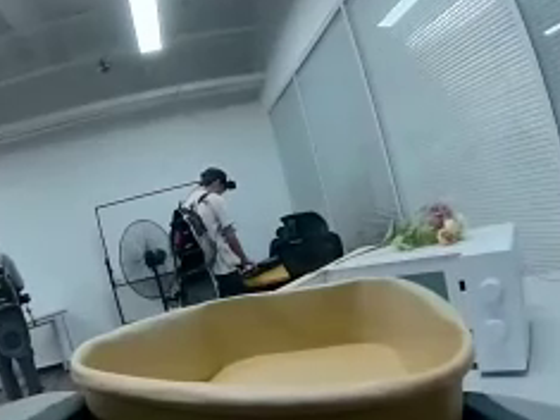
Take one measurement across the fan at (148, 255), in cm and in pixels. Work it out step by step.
True size ≈ 85.1 cm
Endpoints: (148, 220), (148, 297)
Size in the image = 297 - 220 = 77 px
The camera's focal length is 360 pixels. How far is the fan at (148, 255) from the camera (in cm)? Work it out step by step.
Distance = focal length * true size / size in the image = 360 * 85.1 / 77 = 397.9 cm
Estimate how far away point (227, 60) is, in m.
4.372
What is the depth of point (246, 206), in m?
4.534
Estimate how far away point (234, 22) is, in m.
4.056
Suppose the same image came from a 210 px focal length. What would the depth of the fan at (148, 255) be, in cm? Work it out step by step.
Distance = focal length * true size / size in the image = 210 * 85.1 / 77 = 232.1 cm
